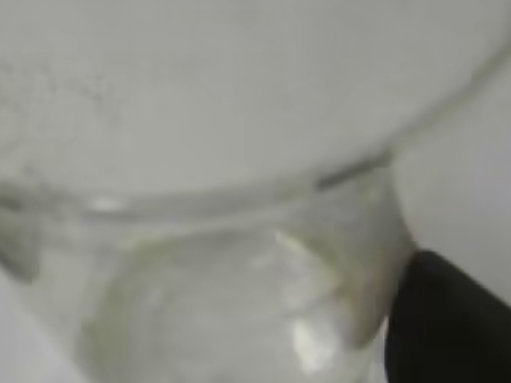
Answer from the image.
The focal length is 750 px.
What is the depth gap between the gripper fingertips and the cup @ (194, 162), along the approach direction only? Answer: Roughly 6.1 centimetres.
